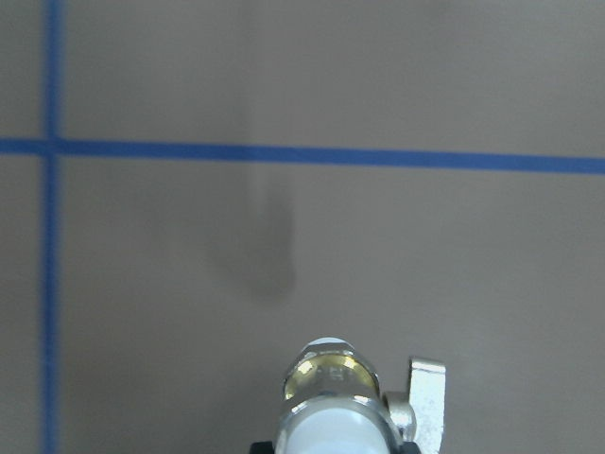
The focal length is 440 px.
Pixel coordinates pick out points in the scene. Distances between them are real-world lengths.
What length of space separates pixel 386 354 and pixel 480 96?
0.168m

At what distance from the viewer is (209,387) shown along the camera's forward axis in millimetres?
283

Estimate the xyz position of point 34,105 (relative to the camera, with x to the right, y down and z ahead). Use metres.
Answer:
(-0.158, -0.073, 0.258)

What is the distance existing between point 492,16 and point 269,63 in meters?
0.132

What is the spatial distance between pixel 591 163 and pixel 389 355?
171mm

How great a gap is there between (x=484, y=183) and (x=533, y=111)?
0.166 ft

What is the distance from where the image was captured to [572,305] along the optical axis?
0.278m

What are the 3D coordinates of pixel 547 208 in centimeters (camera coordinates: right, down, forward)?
(15.1, -1.3, 26.9)

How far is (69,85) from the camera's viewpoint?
25.7 centimetres

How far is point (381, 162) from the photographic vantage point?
0.869 feet

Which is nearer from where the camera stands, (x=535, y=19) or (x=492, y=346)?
(x=535, y=19)

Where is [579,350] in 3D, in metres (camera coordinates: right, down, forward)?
(0.179, 0.078, 0.282)

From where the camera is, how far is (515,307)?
0.278m

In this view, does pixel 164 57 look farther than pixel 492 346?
No

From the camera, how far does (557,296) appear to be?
0.908ft

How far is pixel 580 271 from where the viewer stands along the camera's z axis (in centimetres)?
27.5

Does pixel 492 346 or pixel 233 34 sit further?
pixel 492 346

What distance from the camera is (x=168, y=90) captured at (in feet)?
0.846

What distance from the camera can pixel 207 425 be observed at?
0.286 metres

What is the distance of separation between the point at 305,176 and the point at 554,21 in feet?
0.560

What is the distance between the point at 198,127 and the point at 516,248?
208 mm
